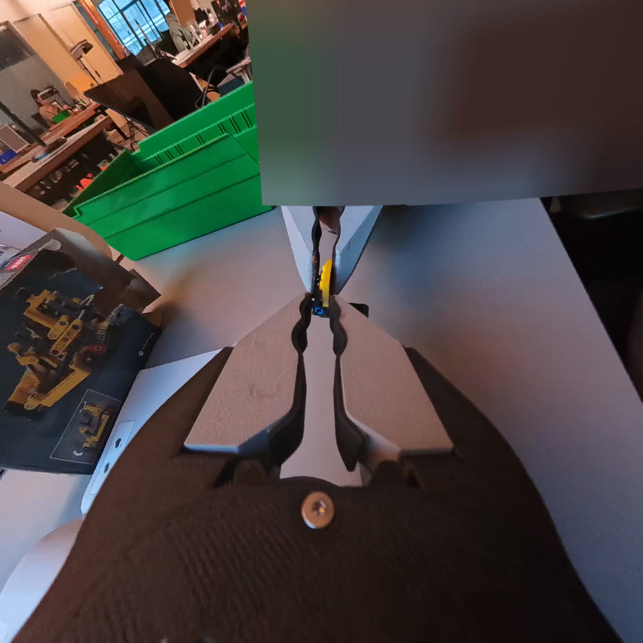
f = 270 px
Seen from the camera, of the point at (427, 253) and the point at (297, 378) the further one is the point at (427, 253).
The camera's distance to the point at (252, 276) comes out to 30.1 centimetres.
The actual distance between the point at (626, 501) and the point at (427, 253) is close to 18.1 centimetres.
The distance from the camera to the point at (21, 405) minus the distance to the point at (509, 378) comes out to 3.2 centimetres.
